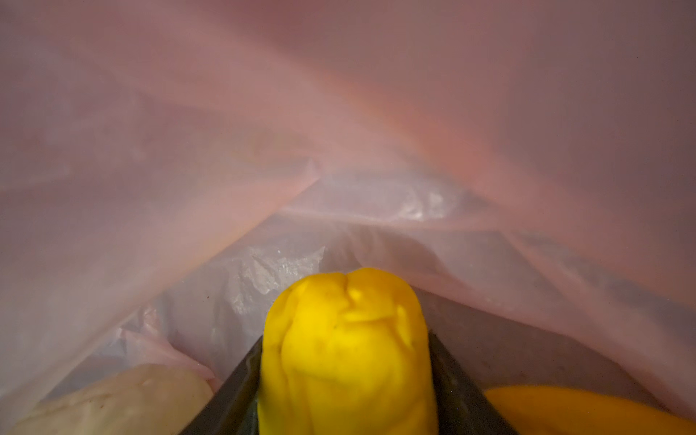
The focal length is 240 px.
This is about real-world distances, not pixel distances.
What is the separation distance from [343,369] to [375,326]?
0.01 m

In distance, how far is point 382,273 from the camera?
0.09 meters

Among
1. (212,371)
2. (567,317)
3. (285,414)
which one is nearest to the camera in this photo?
(285,414)

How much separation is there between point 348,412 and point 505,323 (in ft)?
0.24

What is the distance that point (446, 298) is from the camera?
112 mm

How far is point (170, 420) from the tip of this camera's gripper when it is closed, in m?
0.08

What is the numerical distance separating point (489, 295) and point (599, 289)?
3.7 cm

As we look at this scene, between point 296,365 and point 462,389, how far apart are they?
0.05 meters

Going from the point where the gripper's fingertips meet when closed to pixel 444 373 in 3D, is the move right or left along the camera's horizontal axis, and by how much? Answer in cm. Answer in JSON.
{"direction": "right", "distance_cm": 3.2}

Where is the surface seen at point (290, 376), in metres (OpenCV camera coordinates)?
(-0.016, 0.046, 0.072)

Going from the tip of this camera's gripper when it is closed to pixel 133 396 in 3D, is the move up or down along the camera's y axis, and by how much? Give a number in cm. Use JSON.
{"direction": "down", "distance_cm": 2.4}

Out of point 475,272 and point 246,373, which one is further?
point 475,272

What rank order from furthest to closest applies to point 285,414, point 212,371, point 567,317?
point 212,371
point 567,317
point 285,414

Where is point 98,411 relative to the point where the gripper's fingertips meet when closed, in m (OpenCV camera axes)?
(-0.096, 0.024, 0.002)

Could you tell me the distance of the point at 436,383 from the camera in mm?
78

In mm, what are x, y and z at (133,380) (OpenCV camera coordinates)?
(-98, 73, 113)

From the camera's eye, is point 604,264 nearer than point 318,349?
No

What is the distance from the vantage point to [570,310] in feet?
0.31

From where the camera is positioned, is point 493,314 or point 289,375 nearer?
point 289,375

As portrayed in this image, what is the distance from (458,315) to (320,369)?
0.223 feet

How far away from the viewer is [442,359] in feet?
0.27

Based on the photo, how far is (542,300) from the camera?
98 millimetres

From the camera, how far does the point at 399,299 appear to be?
80 millimetres

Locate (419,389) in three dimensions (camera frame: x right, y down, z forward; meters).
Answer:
(0.022, 0.048, 0.071)

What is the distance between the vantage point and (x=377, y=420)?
65 millimetres

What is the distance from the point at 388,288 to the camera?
82 millimetres

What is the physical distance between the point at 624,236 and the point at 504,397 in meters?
0.08
